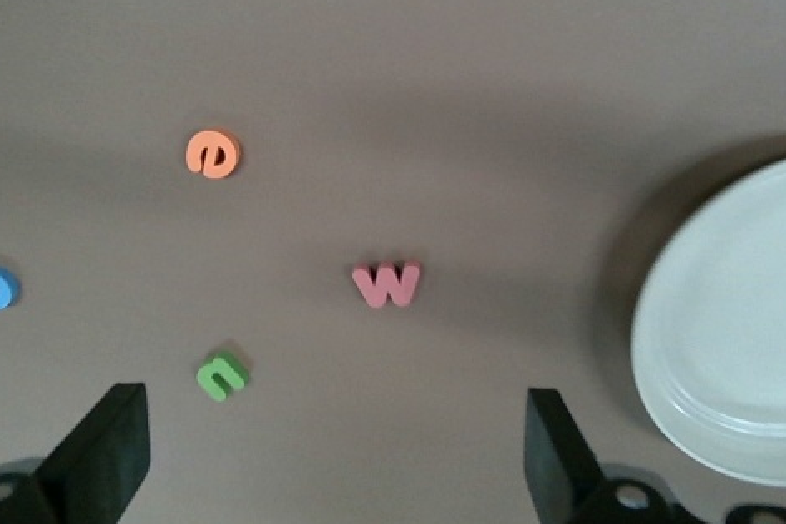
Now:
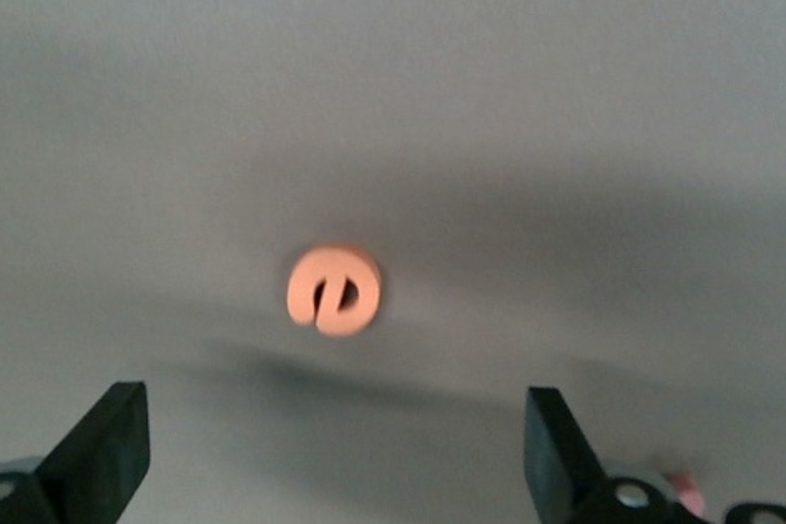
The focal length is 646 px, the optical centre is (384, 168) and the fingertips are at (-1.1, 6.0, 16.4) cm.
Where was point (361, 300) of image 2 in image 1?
[226, 160]
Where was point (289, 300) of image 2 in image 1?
[187, 157]
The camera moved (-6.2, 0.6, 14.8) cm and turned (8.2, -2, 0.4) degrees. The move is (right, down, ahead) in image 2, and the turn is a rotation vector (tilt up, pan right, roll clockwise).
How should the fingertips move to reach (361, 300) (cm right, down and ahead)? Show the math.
Match in image 1: (226, 160)
Lens distortion: small
Corrected for the turn = (226, 160) rotated by (-8.2, 2, -0.4) degrees = (249, 254)
Parallax in x = 249 - 361 = -112 px
Pixels from centre = 249 - 384 = -135 px
Depth = (focal length · move right - pixels from centre · move ahead) / parallax = (646 · (-6.2) - (-135) · 14.8) / (-112) = (-4005.2 - (-1998)) / (-112) = -2007.2 / (-112) = 17.9 cm
Right of the camera = (x - centre x) · depth / focal length = (361 - 384) · 17.9 / 646 = -0.6 cm
Down from the camera = (y - centre y) · depth / focal length = (300 - 168) · 17.9 / 646 = 3.7 cm
From the fingertips = (right, down, depth) - fingertips = (-0.6, 3.7, 17.9) - (-1.1, 6.0, 16.4) = (0.5, -2.3, 1.5) cm
Between the fingers? no
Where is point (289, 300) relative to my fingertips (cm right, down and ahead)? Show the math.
Match in image 1: (187, 157)
Lens distortion: small
Corrected for the turn = (187, 157) rotated by (-8.2, 2, -0.4) degrees = (210, 251)
Parallax in x = 210 - 289 = -79 px
Pixels from centre = 210 - 384 = -174 px
Depth = (focal length · move right - pixels from centre · move ahead) / parallax = (646 · (-6.2) - (-174) · 14.8) / (-79) = (-4005.2 - (-2575.2)) / (-79) = -1430 / (-79) = 18.1 cm
Right of the camera = (x - centre x) · depth / focal length = (289 - 384) · 18.1 / 646 = -2.7 cm
Down from the camera = (y - centre y) · depth / focal length = (300 - 168) · 18.1 / 646 = 3.7 cm
From the fingertips = (right, down, depth) - fingertips = (-2.7, 3.7, 18.1) - (-1.1, 6.0, 16.4) = (-1.6, -2.3, 1.7) cm
Between the fingers? no
